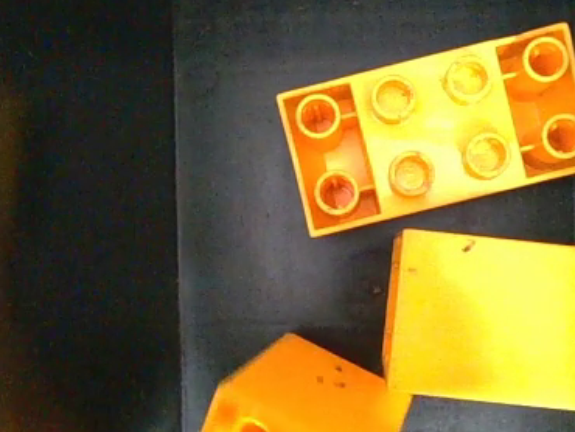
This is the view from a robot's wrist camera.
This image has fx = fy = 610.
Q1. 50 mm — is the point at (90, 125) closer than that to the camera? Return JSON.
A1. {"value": false}

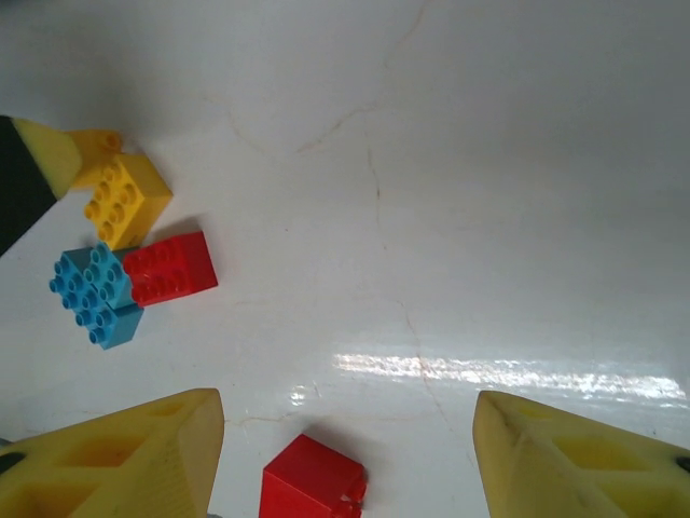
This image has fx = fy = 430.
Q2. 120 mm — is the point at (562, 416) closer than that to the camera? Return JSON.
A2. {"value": true}

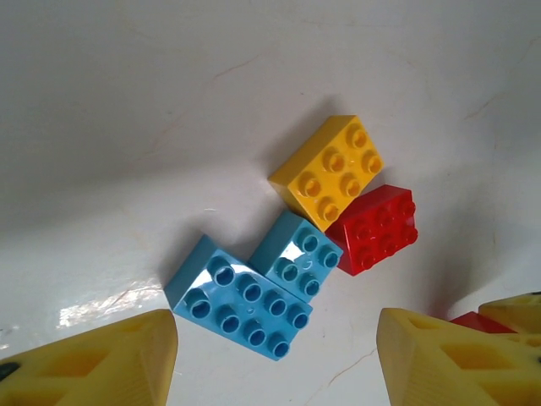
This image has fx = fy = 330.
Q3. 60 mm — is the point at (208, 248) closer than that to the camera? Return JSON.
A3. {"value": false}

